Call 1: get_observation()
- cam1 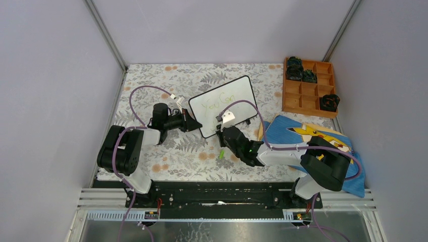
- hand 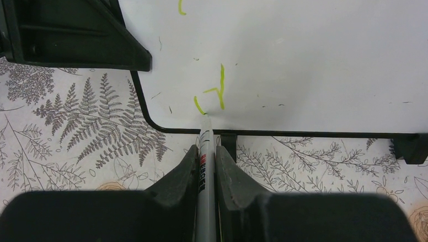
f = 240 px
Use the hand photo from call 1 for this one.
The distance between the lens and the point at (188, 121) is 22 cm.
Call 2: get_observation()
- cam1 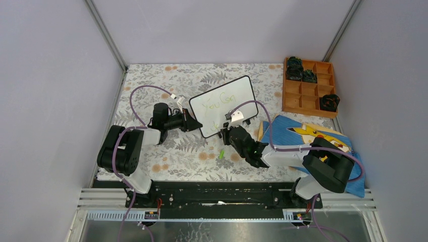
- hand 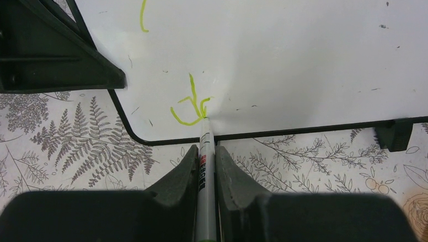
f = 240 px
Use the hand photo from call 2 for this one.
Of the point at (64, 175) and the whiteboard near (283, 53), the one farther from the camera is the point at (64, 175).
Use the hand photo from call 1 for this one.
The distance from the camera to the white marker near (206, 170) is 12 cm.
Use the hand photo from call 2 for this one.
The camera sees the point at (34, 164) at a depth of 26 cm.
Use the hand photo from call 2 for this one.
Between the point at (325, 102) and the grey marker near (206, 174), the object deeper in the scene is the point at (325, 102).
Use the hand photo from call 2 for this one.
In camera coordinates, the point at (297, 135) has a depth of 23 cm.
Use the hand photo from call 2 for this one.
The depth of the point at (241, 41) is 17 cm.
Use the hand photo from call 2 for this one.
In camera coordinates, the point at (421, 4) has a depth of 15 cm.
